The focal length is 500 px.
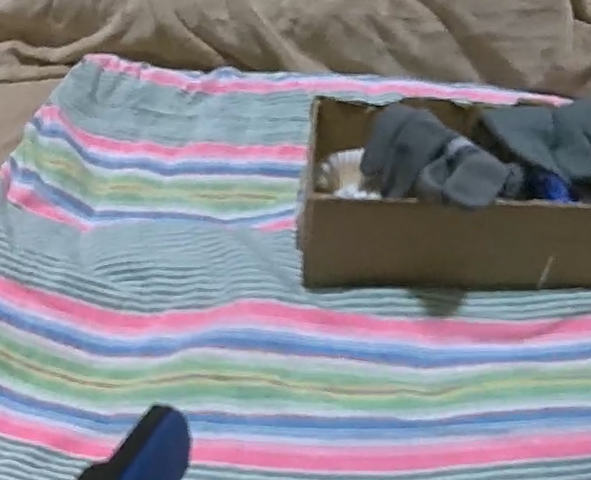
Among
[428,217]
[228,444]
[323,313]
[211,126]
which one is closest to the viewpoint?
[228,444]

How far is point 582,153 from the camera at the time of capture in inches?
11.02

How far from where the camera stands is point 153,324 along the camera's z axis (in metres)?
0.288

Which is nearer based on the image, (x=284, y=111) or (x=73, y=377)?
(x=73, y=377)

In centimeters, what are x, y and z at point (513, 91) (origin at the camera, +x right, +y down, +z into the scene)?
(20.9, -15.1, 44.5)

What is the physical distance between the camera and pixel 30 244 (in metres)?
0.305

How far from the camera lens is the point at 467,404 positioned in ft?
0.750

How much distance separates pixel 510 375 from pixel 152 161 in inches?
12.35

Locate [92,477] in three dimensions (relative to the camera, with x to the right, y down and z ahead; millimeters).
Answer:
(-43, 45, 87)

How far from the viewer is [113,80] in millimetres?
424

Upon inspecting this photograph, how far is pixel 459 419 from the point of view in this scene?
0.728 feet

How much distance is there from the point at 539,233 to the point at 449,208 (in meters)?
0.057

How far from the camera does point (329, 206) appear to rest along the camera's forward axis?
0.248 meters

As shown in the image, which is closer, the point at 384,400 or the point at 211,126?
the point at 384,400

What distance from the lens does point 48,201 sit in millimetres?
357

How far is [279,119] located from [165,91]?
111 millimetres

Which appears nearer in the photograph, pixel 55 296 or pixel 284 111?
pixel 55 296

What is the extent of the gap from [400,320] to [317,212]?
0.076 m

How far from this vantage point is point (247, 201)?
38.0 cm

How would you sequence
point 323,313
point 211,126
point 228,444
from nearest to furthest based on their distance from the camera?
point 228,444
point 323,313
point 211,126

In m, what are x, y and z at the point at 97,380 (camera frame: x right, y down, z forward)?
(-0.117, 0.077, 0.266)

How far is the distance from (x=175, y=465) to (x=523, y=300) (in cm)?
23.4

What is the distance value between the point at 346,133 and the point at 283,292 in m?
0.133
